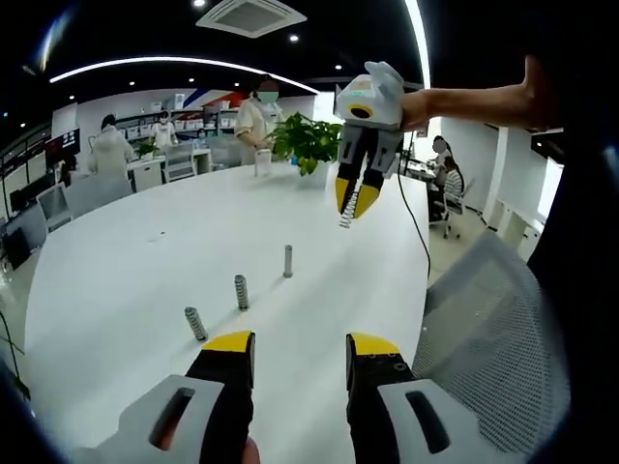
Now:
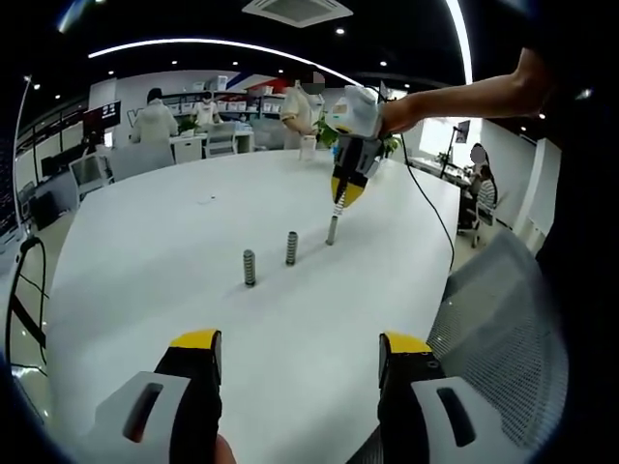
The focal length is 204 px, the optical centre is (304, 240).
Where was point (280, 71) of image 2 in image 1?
[237, 84]
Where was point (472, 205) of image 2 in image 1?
[439, 197]
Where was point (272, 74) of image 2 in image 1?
[228, 88]
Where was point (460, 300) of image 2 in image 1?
[445, 313]
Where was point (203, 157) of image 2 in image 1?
[163, 181]
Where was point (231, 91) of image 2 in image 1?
[188, 109]
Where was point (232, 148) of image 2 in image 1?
[191, 168]
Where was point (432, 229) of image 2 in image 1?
[404, 235]
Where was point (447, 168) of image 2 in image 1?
[410, 164]
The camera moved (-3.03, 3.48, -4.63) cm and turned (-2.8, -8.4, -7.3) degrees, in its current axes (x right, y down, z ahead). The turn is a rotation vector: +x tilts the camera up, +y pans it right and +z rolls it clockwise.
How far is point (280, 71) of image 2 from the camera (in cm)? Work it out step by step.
In image 1: (237, 84)
Lens distortion: too large to triangulate
Estimated depth ≈ 480.7 cm
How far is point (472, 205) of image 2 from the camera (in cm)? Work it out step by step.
In image 1: (439, 197)
Lens distortion: too large to triangulate
Estimated depth ≈ 220.5 cm
